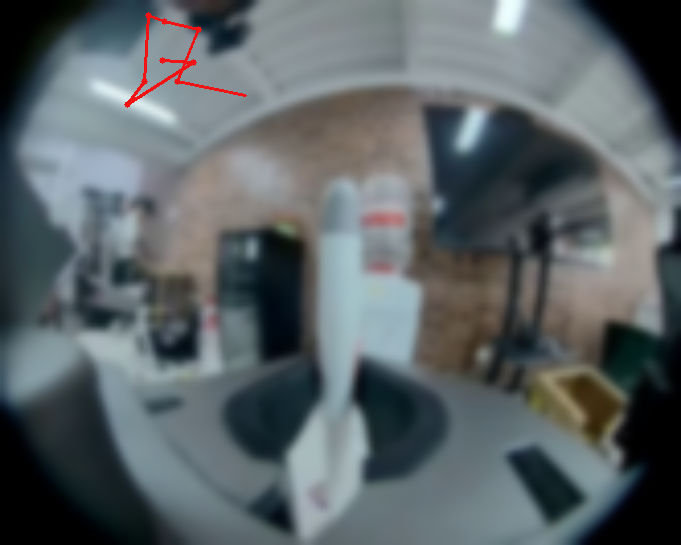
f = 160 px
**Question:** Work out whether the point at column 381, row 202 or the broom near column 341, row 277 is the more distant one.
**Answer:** The more distant is the point at column 381, row 202.

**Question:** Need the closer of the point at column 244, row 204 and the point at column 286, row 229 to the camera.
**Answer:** It's the point at column 286, row 229.

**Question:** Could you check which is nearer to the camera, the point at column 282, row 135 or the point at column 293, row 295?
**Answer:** The point at column 293, row 295, by the look of it.

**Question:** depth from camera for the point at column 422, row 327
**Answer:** The depth is 93.9 cm.

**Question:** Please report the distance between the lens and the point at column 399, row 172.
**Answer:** It's about 95.8 cm away.

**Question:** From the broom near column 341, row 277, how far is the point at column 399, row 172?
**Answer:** It comes to 117.1 cm.

